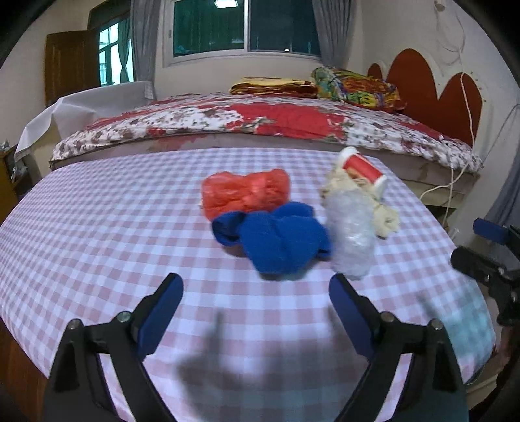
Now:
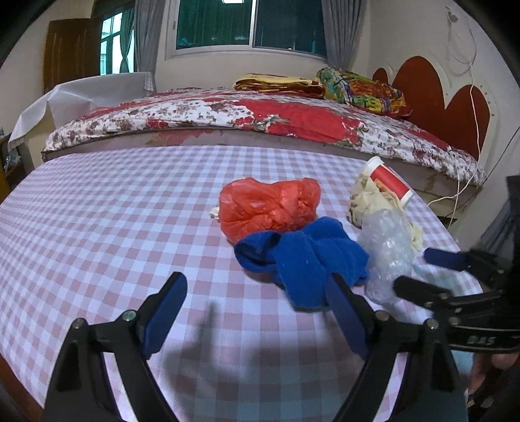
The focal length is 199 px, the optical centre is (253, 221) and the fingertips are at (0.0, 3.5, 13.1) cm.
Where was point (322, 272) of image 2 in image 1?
[277, 241]
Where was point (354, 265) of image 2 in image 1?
[311, 238]
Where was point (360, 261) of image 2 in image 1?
[317, 234]
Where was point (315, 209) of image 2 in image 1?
[286, 196]
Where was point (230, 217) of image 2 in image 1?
[210, 204]
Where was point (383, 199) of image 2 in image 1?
[354, 184]
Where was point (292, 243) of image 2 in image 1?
[254, 220]
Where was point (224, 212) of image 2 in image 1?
[205, 201]
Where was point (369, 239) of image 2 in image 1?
[330, 217]
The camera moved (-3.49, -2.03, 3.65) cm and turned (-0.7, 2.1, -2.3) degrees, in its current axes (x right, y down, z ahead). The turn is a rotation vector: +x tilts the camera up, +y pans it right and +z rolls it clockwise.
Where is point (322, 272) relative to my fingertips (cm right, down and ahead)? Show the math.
Match in image 1: (277, 241)
Lens distortion: too large to triangulate
Depth by eye ≈ 13.0 cm
Right of the camera ≈ 4.8 cm
Down from the camera ≈ 3.6 cm
Offset = (right, down, depth) - fingertips = (4.8, 3.6, 13.0) - (0.0, 3.5, 13.1) = (4.8, 0.1, -0.1) cm
Between the fingers? maybe
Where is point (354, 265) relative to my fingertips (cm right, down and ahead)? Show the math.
Match in image 1: (311, 238)
Lens distortion: too large to triangulate
Depth by eye ≈ 14.3 cm
Right of the camera ≈ 8.0 cm
Down from the camera ≈ 3.5 cm
Offset = (right, down, depth) - fingertips = (8.0, 3.5, 14.3) - (0.0, 3.5, 13.1) = (8.0, 0.0, 1.2) cm
Between the fingers? no
